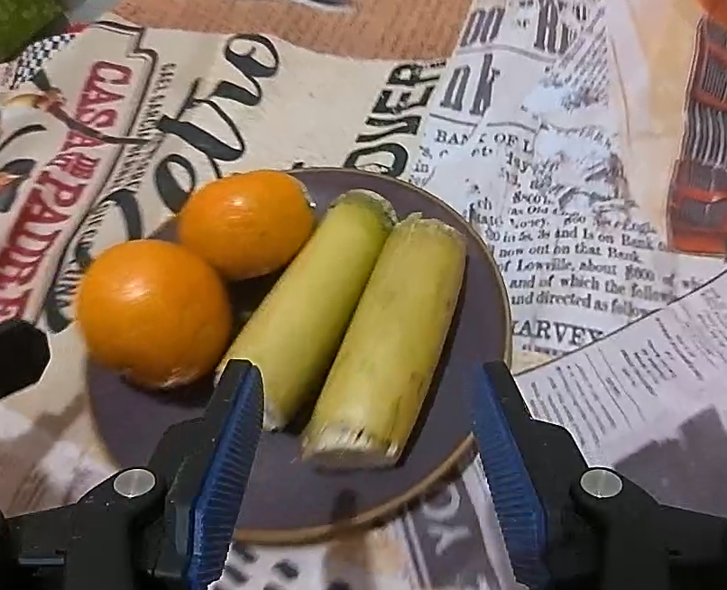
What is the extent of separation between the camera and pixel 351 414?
19.2 cm

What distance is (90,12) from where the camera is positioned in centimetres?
138.2

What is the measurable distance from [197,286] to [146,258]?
0.93 inches

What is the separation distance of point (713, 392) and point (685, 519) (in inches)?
6.99

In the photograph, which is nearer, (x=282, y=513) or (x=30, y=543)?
(x=30, y=543)

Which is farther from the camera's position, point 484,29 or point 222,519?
point 484,29

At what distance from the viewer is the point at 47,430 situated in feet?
0.777

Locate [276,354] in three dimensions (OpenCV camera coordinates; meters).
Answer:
(-0.034, 0.023, 0.214)

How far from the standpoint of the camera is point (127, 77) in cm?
41.4

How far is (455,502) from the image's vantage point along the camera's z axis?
205 mm

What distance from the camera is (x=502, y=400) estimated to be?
0.328ft

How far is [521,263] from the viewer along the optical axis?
0.274m

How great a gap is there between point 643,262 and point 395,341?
0.466ft

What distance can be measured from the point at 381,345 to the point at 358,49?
290 mm

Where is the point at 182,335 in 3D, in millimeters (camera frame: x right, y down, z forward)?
(-71, 17, 211)

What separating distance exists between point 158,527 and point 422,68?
1.221 ft

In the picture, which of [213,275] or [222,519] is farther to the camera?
[213,275]

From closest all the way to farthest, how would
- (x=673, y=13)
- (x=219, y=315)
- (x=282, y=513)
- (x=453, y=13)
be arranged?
(x=282, y=513) → (x=219, y=315) → (x=673, y=13) → (x=453, y=13)

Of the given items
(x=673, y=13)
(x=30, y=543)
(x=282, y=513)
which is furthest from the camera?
(x=673, y=13)

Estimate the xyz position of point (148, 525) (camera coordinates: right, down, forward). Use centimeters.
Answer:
(-3.1, 3.4, 7.3)

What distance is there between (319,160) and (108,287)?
0.173 m

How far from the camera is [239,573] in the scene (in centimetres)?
19.4

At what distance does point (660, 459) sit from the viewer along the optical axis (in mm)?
200
